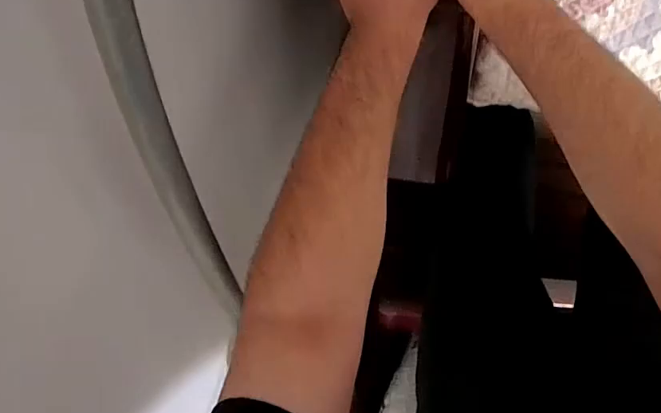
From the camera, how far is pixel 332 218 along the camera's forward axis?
343 mm

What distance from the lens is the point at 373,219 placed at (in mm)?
363

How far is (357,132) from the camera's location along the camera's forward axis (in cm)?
35.2

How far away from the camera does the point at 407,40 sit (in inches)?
14.11

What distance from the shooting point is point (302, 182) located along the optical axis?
1.154 feet

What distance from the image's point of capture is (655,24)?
457mm

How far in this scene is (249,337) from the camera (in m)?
0.333

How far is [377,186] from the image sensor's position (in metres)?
0.362

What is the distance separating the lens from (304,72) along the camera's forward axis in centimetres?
54.7
